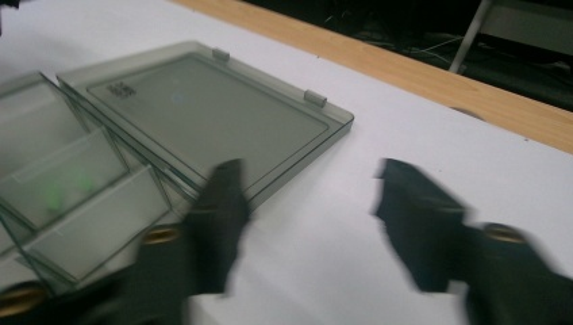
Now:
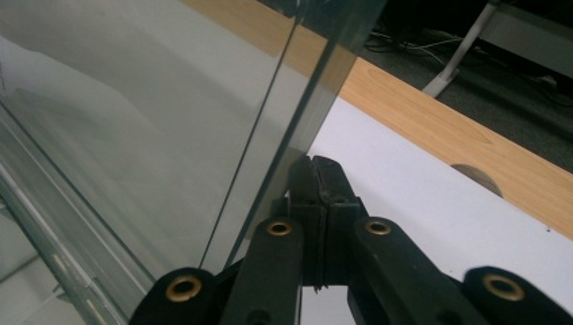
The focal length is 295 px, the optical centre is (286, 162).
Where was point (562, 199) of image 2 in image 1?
[545, 125]
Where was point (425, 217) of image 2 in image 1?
[417, 137]
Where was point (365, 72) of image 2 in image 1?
[361, 49]
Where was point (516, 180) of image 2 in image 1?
[502, 115]
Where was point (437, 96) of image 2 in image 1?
hidden
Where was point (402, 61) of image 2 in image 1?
hidden
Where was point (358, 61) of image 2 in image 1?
[355, 43]
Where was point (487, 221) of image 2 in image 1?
[471, 137]
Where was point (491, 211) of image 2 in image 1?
[475, 130]
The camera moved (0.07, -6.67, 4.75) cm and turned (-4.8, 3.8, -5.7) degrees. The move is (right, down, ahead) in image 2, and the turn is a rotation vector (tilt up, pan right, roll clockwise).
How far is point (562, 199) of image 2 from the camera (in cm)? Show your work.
In image 1: (545, 125)
Lens distortion: small
Without the rotation = (545, 125) rotated by (4.8, -3.8, 5.7) degrees = (518, 126)
Disparity in y = 126 - 199 = -73 px
Pixels from centre = 126 - 162 = -36 px
Depth = (focal length · move down - pixels from centre · move ahead) / disparity = (295 · (-6.67) - (-36) · 4.75) / (-73) = (-1967.65 - (-171)) / (-73) = -1796.65 / (-73) = 24.6 cm
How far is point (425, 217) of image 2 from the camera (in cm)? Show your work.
In image 1: (417, 137)
Lens distortion: small
Without the rotation = (417, 137) rotated by (4.8, -3.8, 5.7) degrees = (398, 125)
Disparity in y = 125 - 217 = -92 px
Pixels from centre = 125 - 162 = -37 px
Depth = (focal length · move down - pixels from centre · move ahead) / disparity = (295 · (-6.67) - (-37) · 4.75) / (-92) = (-1967.65 - (-175.75)) / (-92) = -1791.9 / (-92) = 19.5 cm
